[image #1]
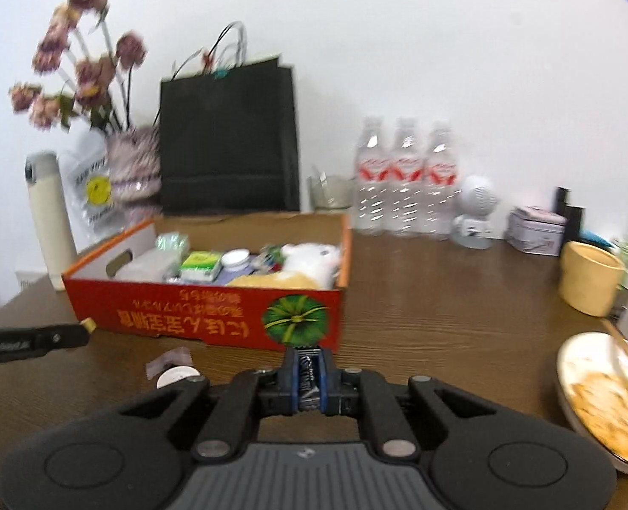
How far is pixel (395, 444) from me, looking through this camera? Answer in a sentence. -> The camera is 5.4 cm from pixel (395, 444).
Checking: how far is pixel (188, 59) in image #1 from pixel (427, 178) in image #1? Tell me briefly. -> Close to 51.7 cm.
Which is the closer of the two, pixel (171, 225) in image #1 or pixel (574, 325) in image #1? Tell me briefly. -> Should be pixel (574, 325) in image #1.
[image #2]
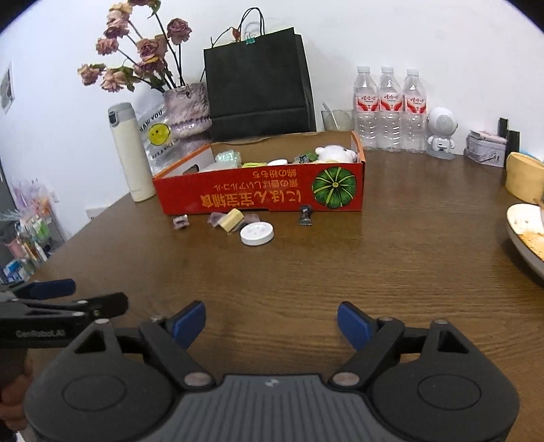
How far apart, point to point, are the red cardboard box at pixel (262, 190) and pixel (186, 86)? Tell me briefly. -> About 45.0 cm.
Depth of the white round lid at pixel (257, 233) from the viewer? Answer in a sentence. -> I'd estimate 30.5 cm.
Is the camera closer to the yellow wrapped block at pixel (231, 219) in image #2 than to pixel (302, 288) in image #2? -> Nope
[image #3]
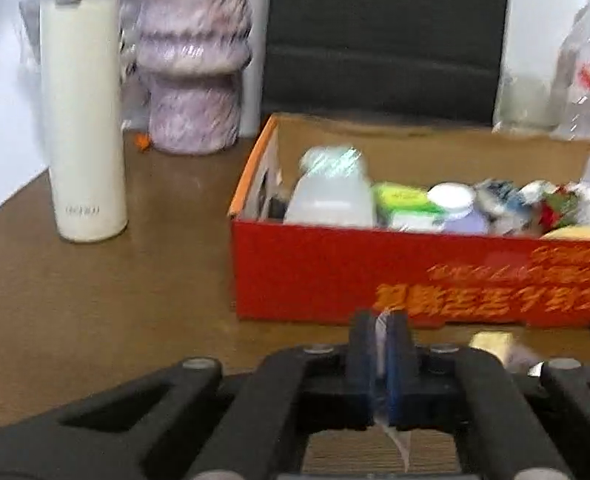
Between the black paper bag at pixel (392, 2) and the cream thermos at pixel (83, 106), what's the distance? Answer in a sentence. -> I get 33.0 cm.
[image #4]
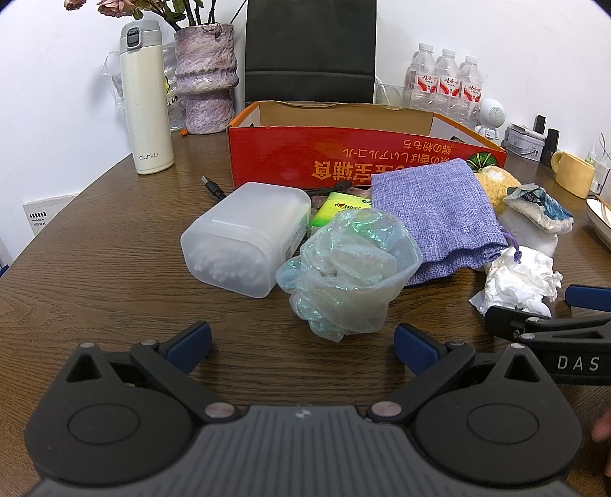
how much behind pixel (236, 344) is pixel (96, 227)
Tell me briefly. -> Approximately 10.1 cm.
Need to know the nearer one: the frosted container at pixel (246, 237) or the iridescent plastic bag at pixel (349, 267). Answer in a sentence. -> The iridescent plastic bag is nearer.
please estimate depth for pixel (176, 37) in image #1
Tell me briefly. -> About 52.4 cm.
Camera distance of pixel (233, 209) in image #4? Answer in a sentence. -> I'd say 18.5 cm.
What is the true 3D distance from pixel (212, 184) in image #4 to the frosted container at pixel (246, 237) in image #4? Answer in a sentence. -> That's roughly 15.5 cm.
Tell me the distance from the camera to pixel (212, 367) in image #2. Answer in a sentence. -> Pixel (212, 367) in image #2 sits about 17.4 cm away.
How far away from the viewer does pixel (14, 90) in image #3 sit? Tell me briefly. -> Depth: 73.3 cm.
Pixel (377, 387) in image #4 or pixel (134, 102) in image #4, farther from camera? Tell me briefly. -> Probably pixel (134, 102) in image #4.
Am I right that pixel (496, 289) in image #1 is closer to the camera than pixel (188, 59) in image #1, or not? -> Yep
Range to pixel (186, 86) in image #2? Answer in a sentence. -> Its depth is about 54.3 cm.
